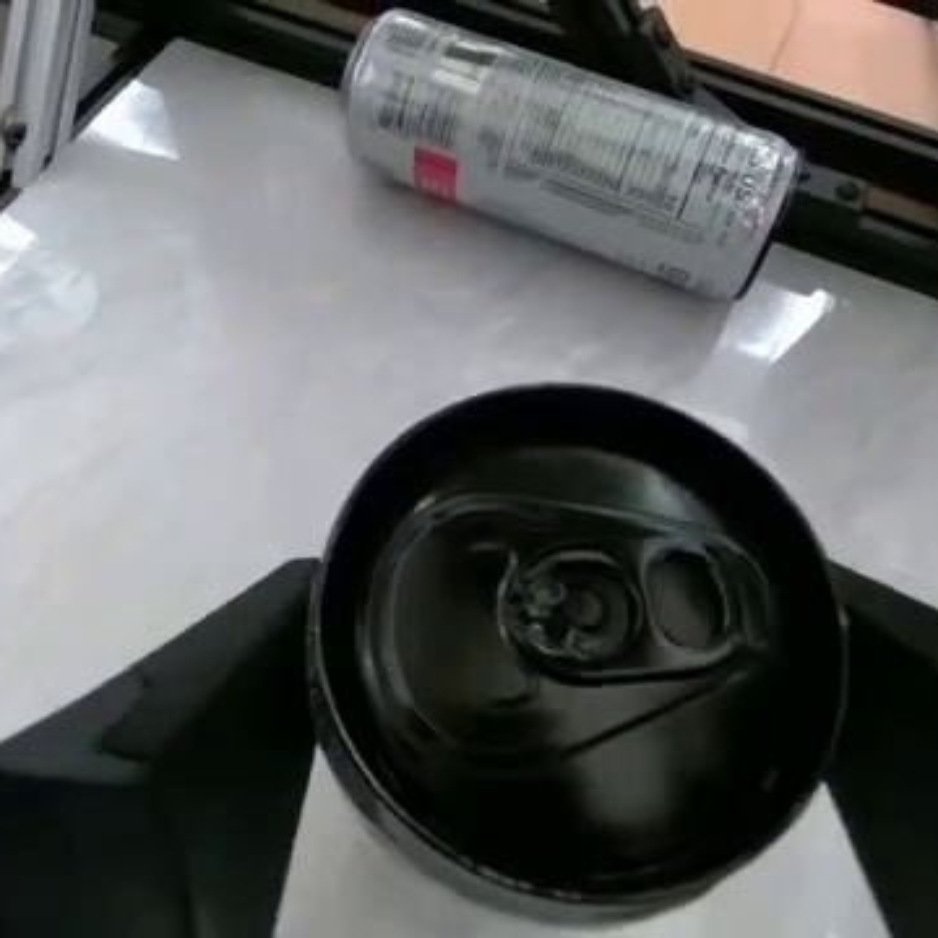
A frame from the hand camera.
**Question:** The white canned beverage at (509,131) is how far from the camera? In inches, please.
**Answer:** about 11.0 in

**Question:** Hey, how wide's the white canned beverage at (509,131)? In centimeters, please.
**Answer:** about 5.4 cm

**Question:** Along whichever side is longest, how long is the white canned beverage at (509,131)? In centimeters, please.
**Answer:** about 15.1 cm

